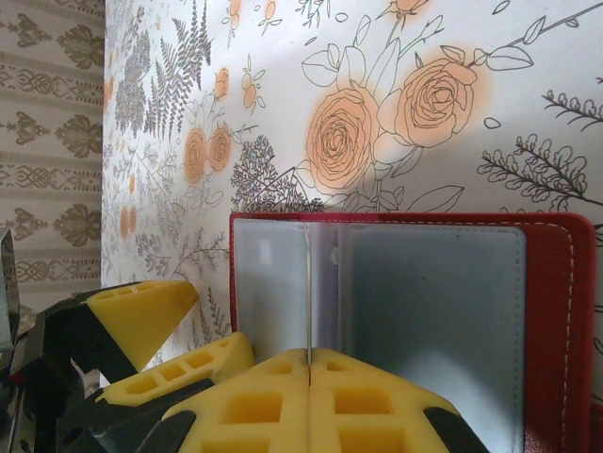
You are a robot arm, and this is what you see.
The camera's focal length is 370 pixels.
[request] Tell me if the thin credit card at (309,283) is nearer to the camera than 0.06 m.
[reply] no
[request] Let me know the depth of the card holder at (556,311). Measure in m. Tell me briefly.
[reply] Roughly 0.08 m from the viewpoint.
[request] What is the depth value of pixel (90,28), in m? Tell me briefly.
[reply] Approximately 0.59 m.
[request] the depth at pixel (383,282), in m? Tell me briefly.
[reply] It's roughly 0.11 m from the lens.
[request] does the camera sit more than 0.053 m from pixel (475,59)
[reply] yes
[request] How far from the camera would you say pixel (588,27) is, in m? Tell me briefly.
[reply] I'd say 0.08 m.
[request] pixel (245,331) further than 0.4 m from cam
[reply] no
